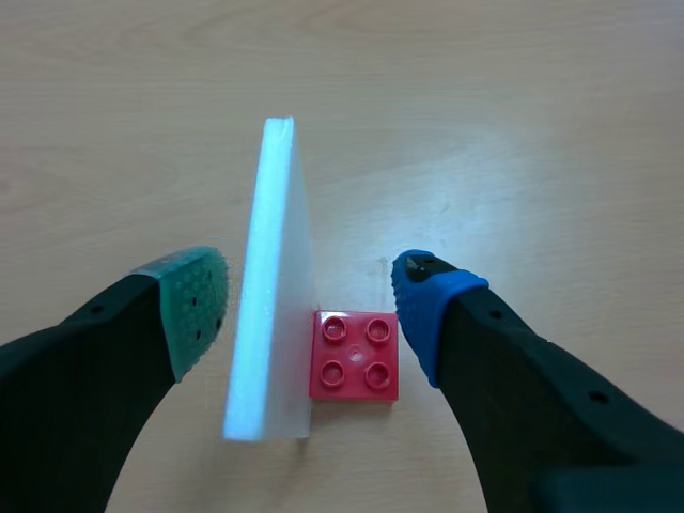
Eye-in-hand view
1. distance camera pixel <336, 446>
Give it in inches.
~6.6 inches
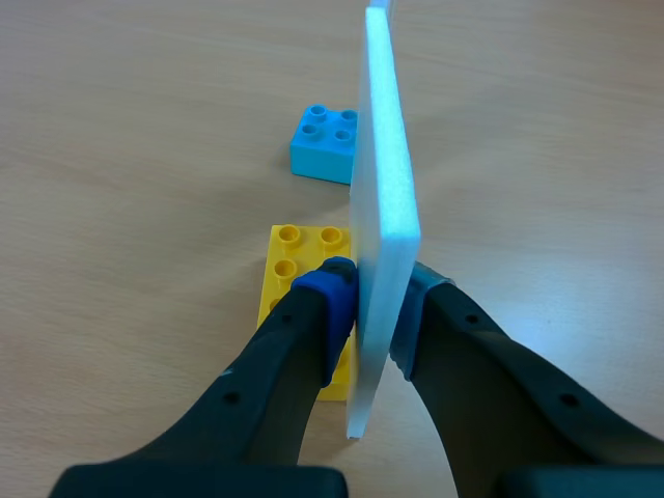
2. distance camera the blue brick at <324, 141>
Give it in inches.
~7.4 inches
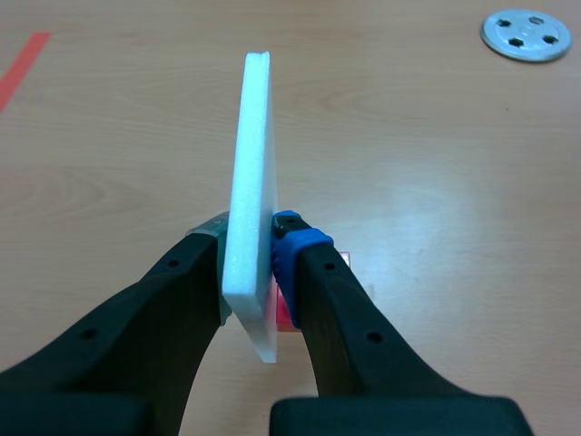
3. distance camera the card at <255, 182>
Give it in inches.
~3.6 inches
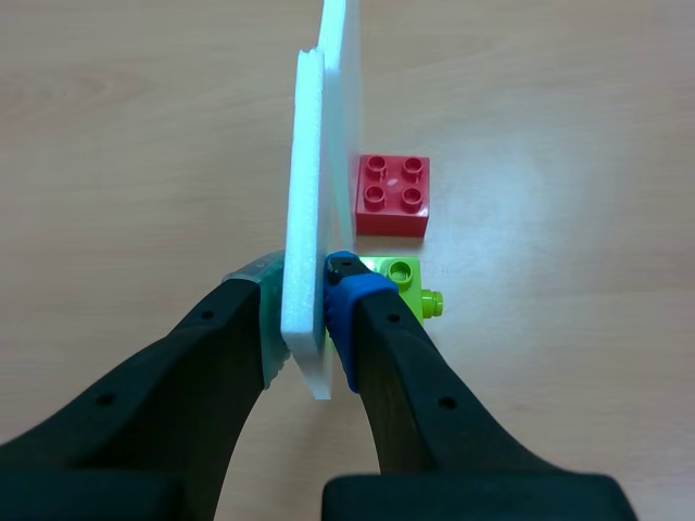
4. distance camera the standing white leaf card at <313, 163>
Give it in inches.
~4.0 inches
